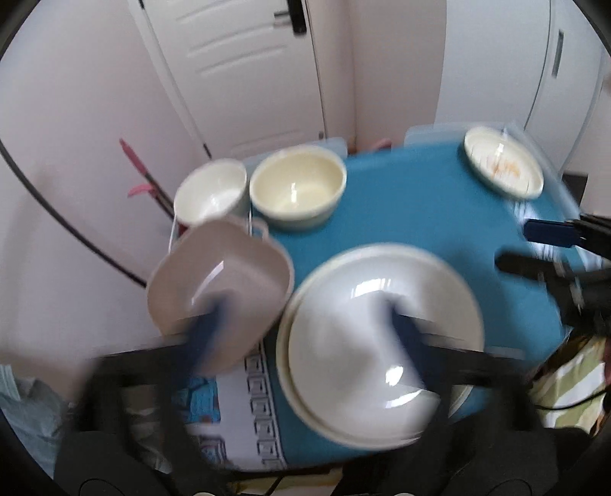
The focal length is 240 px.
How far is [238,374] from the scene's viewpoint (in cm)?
21.3

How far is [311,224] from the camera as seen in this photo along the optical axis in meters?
0.27

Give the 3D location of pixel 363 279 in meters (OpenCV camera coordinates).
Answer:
(0.056, 0.040, 0.220)

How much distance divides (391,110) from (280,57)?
0.57 meters

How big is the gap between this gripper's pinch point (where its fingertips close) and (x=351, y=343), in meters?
0.10

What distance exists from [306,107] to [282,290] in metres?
1.11

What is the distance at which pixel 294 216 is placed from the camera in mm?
245

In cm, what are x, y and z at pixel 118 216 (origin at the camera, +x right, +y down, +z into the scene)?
(-58.9, -6.8, 56.8)

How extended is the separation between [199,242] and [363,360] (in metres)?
0.21

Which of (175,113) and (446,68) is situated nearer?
(446,68)

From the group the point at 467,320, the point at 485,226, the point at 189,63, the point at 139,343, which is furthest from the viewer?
the point at 189,63

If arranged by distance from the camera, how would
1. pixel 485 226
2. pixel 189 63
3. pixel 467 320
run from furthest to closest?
1. pixel 189 63
2. pixel 485 226
3. pixel 467 320

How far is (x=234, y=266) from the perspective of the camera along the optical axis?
262 mm

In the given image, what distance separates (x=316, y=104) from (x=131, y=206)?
977mm

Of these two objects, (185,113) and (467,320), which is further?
(185,113)

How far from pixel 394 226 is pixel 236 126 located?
3.672ft

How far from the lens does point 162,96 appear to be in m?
0.80

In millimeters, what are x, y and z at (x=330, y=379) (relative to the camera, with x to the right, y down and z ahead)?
(23, 129, 184)

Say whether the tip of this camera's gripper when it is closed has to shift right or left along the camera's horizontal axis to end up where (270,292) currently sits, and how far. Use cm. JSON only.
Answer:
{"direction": "left", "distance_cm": 3.6}

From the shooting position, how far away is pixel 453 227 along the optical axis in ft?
0.87

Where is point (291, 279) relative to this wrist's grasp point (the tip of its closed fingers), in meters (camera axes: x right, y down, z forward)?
(-0.012, 0.003, 0.080)

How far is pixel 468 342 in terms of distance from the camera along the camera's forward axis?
6.45 inches

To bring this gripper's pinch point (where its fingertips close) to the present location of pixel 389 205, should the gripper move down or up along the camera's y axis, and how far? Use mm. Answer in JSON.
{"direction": "up", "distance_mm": 78}

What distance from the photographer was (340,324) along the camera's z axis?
0.21 metres

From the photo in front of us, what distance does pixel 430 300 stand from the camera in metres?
0.20

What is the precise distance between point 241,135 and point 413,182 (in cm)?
111.0

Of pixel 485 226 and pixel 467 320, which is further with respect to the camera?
pixel 485 226
